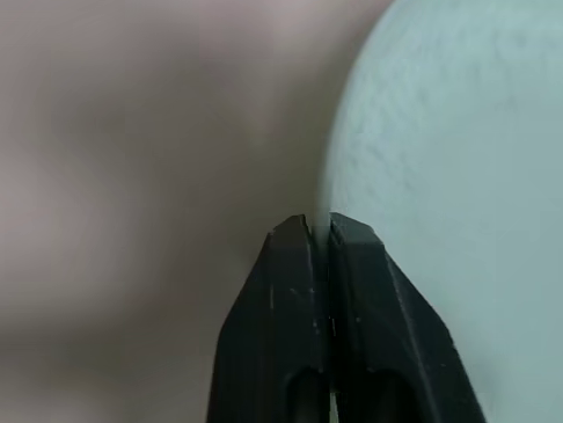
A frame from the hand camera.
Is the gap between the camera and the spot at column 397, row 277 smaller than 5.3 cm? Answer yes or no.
No
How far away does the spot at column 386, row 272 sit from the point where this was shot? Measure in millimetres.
74 mm from the camera.
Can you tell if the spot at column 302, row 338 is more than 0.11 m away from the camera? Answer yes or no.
No
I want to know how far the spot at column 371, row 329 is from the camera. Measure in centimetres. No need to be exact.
I'd say 7 cm.
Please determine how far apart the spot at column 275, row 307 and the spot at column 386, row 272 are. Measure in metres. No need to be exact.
0.02 m or so.
